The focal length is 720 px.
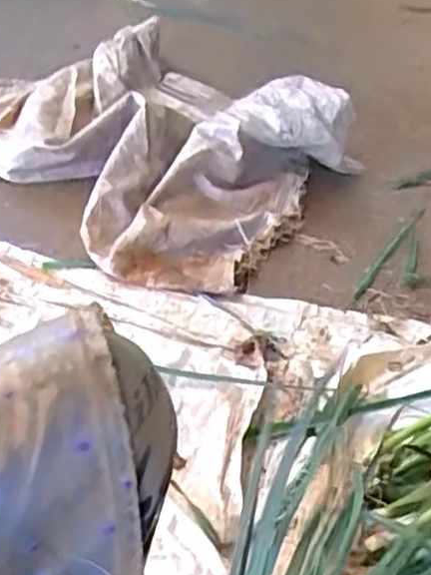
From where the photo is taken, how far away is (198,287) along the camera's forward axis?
0.981m

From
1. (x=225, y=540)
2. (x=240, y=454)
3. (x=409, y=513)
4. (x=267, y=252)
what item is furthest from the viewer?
(x=267, y=252)

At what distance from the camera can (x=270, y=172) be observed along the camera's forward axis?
1101 millimetres

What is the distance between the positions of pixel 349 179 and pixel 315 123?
13.1cm

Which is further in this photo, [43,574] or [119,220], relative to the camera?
[119,220]

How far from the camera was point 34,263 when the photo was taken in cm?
100.9

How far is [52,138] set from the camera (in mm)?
1100

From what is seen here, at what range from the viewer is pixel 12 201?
1.115m

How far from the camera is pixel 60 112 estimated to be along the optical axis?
45.39 inches

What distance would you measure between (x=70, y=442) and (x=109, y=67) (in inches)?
38.91

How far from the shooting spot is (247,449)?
0.805m

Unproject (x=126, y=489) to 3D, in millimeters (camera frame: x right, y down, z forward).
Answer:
(-45, 102, 351)

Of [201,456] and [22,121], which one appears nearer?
[201,456]

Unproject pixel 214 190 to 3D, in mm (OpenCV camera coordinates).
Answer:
(-4, -140, 1077)

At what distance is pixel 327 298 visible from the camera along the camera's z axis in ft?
3.318

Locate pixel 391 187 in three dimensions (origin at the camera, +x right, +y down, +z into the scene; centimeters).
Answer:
(26.5, -14.9, 114.0)

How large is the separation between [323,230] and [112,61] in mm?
455

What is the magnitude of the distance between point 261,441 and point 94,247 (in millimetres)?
388

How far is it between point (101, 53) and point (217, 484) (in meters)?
0.797

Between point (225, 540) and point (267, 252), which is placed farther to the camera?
point (267, 252)

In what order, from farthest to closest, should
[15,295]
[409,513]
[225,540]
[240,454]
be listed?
[15,295] > [240,454] > [225,540] > [409,513]

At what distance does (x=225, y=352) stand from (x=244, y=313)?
0.278ft

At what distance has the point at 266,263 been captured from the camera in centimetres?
103.1
